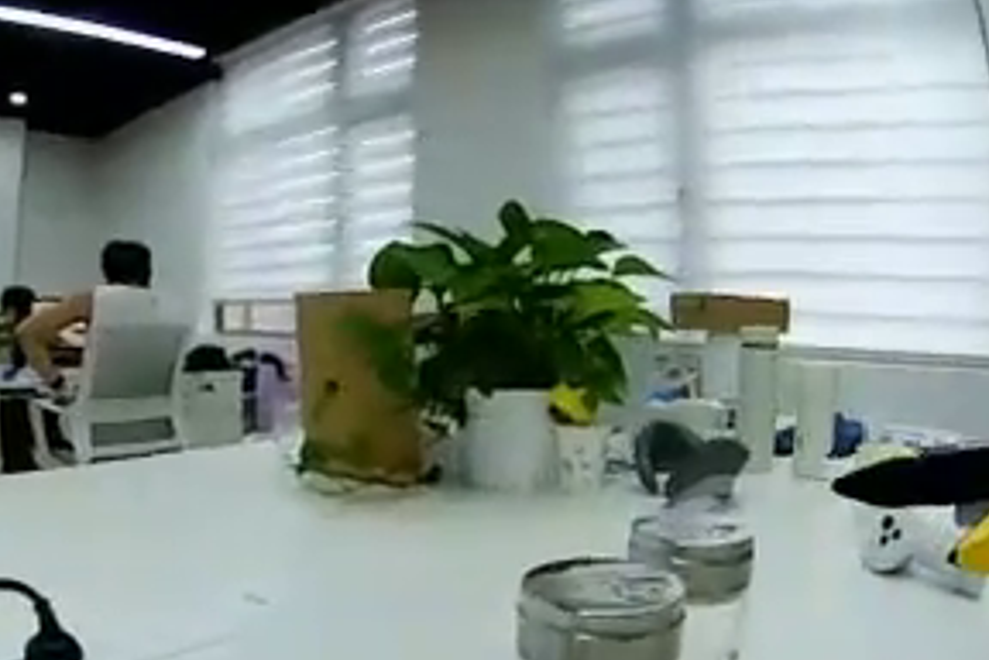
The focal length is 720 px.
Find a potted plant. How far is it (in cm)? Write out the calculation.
Location: (527, 311)
Endpoints: (413, 382), (638, 296)
Size in the image = √((638 − 413)² + (382 − 296)²) = 241 px
True size ≈ 29.4 cm
Distance = focal length × true size ÷ size in the image = 720 × 29.4 ÷ 241 = 87.8 cm
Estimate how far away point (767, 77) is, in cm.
208.5
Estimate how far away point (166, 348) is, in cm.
260.2
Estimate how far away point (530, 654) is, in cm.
20.7
